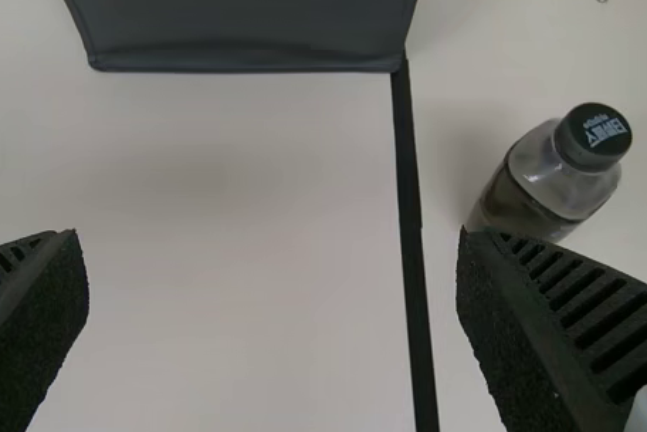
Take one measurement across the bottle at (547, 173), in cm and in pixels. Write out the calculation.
True size ≈ 6.7 cm
Edges: (508, 149), (600, 206)
Apparent size = √((600 − 508)² + (206 − 149)²) = 108 px
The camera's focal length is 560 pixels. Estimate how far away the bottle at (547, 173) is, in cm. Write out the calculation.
Depth = focal length × true size ÷ apparent size = 560 × 6.7 ÷ 108 = 34.7 cm
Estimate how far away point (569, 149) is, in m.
0.328
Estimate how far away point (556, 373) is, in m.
0.074
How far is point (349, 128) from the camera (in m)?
0.509
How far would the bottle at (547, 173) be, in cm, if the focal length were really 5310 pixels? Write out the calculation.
Depth = focal length × true size ÷ apparent size = 5310 × 6.7 ÷ 108 = 329.4 cm
